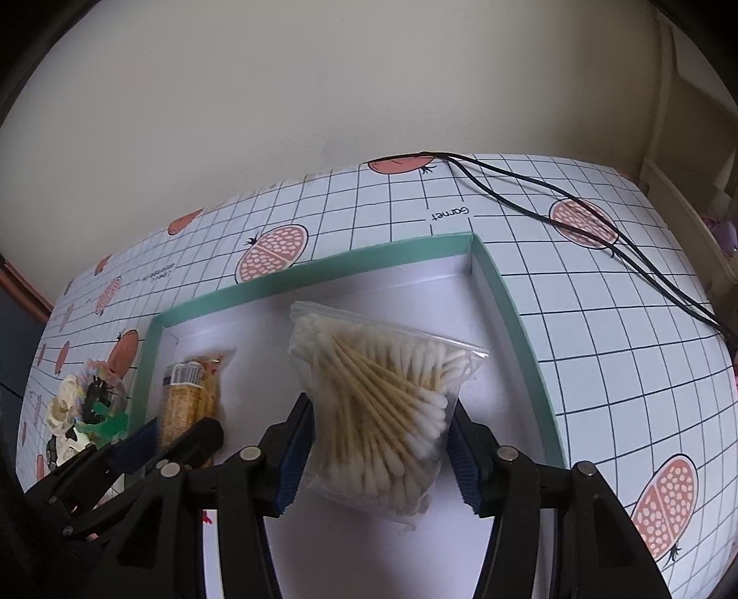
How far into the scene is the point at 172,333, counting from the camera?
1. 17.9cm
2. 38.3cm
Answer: 1
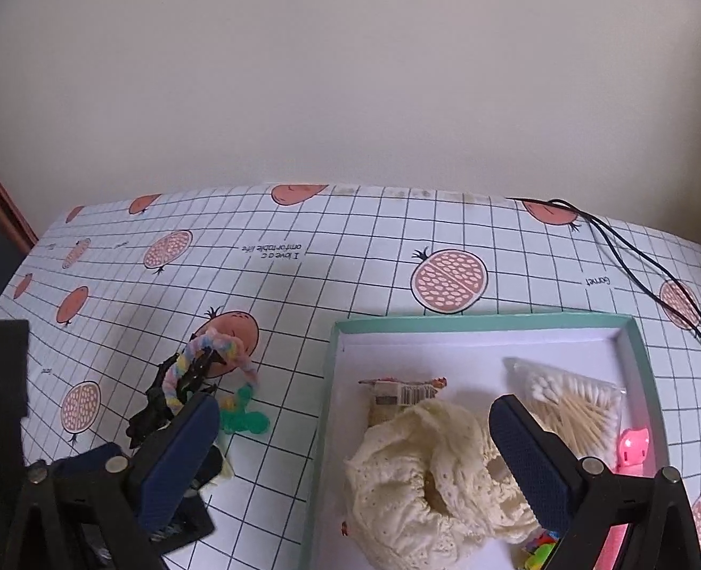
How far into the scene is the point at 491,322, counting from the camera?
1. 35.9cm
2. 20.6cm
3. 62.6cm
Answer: 2
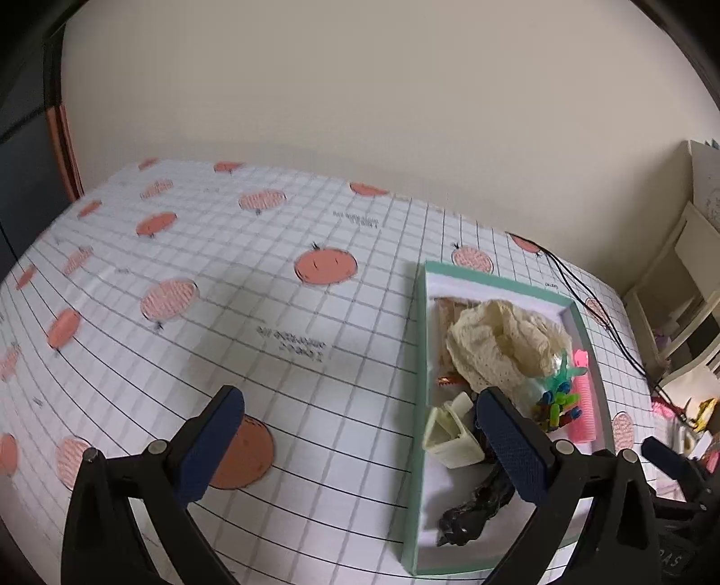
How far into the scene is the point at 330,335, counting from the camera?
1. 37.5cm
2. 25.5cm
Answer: 2
